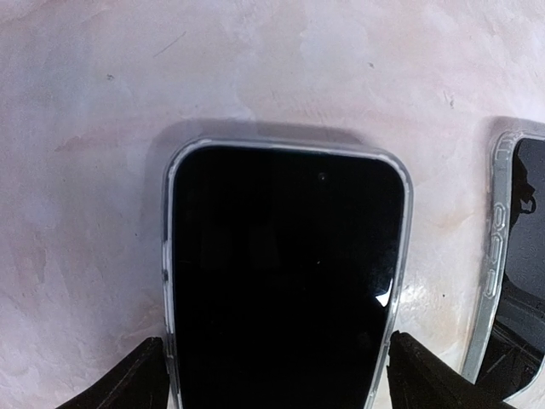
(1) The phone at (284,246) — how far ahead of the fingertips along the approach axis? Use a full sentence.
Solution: The remaining forward travel before the fingers are even with the phone at (284,246) is 1 cm.
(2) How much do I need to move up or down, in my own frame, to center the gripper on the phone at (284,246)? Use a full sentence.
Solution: According to the wrist camera, the phone at (284,246) sits relative to the claw's center line at 4 cm up.
